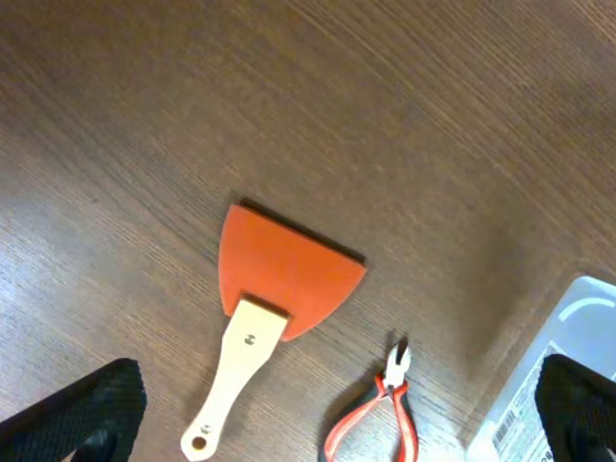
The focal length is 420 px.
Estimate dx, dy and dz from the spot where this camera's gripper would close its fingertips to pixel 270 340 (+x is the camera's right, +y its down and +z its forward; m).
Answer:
(-0.032, 0.039, 0.185)

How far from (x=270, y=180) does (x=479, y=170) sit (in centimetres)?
13.7

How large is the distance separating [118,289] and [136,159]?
9.1cm

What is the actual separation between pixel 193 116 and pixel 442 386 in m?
0.253

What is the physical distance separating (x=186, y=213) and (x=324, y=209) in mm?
91

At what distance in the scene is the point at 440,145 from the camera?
262mm

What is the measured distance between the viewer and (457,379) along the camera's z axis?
0.954ft

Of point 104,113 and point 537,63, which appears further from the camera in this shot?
point 104,113

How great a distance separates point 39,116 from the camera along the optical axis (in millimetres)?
281

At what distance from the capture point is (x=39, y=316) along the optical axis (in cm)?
30.7

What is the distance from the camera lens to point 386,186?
0.270 m

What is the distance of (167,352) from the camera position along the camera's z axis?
0.305m

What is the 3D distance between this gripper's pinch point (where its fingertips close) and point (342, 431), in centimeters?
23.2

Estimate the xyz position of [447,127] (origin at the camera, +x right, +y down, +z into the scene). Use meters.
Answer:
(0.089, -0.066, 0.260)

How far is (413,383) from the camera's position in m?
0.294

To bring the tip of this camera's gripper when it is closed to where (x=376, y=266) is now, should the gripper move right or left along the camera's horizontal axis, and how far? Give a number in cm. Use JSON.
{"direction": "right", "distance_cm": 4.0}

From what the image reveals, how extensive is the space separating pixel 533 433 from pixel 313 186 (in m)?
0.199

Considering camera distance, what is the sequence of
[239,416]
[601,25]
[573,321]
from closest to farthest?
1. [601,25]
2. [573,321]
3. [239,416]

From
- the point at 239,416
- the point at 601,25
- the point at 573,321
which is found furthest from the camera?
the point at 239,416

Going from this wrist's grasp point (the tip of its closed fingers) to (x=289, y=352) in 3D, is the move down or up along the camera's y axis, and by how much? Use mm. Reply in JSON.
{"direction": "down", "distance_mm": 52}

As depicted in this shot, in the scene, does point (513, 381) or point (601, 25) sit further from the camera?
point (513, 381)

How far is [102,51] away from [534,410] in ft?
1.135

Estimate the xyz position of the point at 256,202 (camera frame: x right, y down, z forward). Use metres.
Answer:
(-0.033, -0.019, 0.279)

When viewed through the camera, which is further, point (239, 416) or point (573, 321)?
point (239, 416)

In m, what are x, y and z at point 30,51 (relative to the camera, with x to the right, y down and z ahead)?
(-0.173, -0.112, 0.274)

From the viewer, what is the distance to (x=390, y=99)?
0.260 m

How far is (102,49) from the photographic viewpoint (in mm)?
270
